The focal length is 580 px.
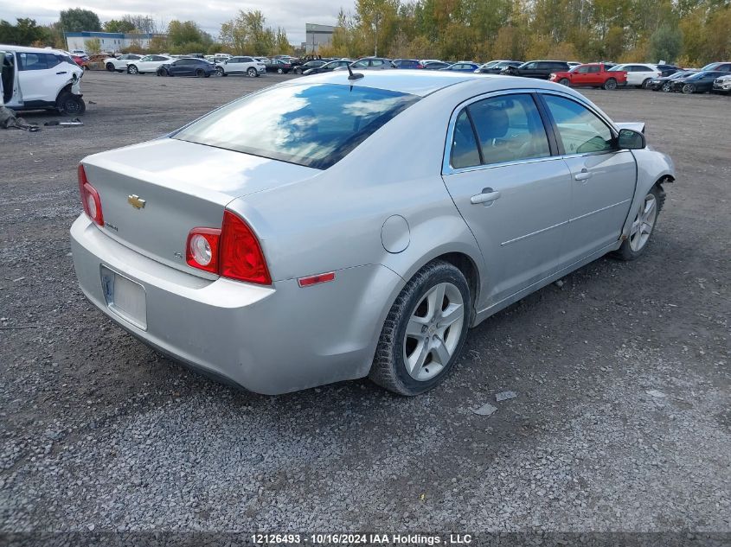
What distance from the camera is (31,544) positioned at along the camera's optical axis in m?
2.13

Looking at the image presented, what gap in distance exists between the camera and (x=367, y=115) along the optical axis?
309cm

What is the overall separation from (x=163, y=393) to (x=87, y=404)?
0.36 meters

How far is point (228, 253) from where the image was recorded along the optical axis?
239 cm

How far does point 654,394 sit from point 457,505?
4.87 ft

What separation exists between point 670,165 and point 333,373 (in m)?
4.23

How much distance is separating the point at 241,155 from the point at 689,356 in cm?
295

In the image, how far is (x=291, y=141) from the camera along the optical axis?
3004 mm

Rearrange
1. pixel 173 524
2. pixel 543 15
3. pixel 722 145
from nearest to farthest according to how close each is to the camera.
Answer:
pixel 173 524 < pixel 722 145 < pixel 543 15

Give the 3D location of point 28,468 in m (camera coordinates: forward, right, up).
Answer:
(2.50, -1.45, -0.84)

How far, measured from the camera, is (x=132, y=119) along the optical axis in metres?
15.1

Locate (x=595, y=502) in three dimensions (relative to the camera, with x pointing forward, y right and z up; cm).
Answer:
(241, 95, -95)

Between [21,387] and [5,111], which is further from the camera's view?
[5,111]

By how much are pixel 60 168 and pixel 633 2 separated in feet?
259

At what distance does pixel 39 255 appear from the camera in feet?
16.5

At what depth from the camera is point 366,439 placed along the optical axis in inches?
110

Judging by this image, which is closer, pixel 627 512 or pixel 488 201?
pixel 627 512

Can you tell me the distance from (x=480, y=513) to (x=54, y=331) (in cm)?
285

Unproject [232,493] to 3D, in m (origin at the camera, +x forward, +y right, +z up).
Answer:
(2.43, -0.56, -0.92)

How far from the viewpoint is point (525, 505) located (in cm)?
239

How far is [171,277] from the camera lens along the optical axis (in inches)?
102

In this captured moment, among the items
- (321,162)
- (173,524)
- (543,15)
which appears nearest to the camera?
(173,524)
